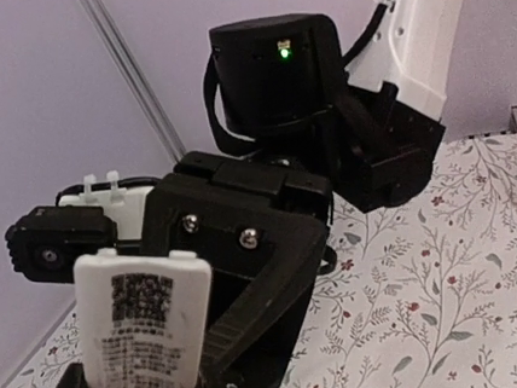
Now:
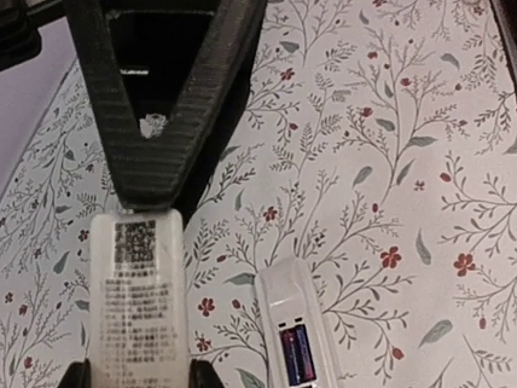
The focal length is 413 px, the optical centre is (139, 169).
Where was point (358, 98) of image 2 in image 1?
[408, 293]
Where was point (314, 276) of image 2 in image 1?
out of view
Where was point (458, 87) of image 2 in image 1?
[498, 286]
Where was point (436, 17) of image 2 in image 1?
[486, 218]
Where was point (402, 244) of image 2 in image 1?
out of view
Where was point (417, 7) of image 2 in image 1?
[470, 208]
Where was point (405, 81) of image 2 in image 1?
[451, 279]
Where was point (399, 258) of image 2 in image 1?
out of view
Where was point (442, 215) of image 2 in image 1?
out of view
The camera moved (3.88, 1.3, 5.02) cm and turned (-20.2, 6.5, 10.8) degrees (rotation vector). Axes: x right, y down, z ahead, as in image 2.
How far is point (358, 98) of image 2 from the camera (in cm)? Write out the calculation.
Same point in image 1: (408, 293)
Lens distortion: too large to triangulate
Depth by eye ≈ 38.0 cm
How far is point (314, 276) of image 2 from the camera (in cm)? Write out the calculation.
Same point in image 1: out of view, so can't triangulate
Depth by eye ≈ 31.7 cm
